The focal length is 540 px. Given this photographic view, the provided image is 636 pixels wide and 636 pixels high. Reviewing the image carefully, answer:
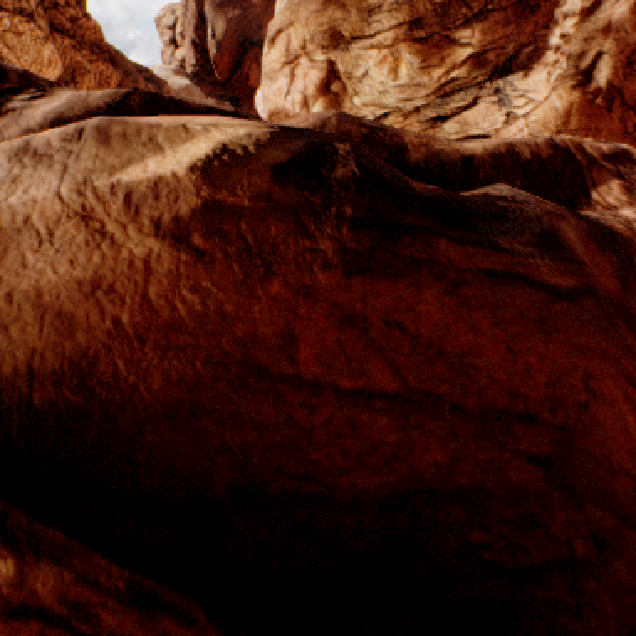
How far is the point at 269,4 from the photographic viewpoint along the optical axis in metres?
43.9

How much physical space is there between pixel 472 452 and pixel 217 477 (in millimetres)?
1675

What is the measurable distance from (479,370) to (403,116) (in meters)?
25.3

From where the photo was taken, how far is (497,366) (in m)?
3.65

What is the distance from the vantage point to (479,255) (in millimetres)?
4066

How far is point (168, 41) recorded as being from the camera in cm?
6465

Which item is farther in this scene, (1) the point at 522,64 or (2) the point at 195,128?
(1) the point at 522,64

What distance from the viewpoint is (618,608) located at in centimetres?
365

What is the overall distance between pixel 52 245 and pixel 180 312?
989 mm

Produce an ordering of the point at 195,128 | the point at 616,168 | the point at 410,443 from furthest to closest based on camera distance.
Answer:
the point at 616,168, the point at 195,128, the point at 410,443

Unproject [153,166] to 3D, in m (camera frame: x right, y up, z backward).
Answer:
(-1.14, 1.06, -3.66)

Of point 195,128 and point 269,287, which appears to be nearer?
point 269,287

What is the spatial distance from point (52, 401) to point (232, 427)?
110 centimetres

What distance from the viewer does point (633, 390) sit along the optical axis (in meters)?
4.21

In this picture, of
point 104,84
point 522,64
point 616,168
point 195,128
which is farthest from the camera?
point 104,84

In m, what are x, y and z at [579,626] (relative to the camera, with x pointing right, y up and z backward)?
(1.66, -1.92, -3.62)

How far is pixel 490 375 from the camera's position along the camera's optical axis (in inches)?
144

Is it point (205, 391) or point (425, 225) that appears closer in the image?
point (205, 391)

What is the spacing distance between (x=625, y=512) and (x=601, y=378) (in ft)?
2.94

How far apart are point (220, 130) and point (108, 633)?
3.30m

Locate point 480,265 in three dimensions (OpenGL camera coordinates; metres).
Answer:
(1.22, 0.41, -3.97)

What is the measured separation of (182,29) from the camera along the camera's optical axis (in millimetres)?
52962

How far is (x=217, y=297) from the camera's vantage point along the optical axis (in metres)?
3.41
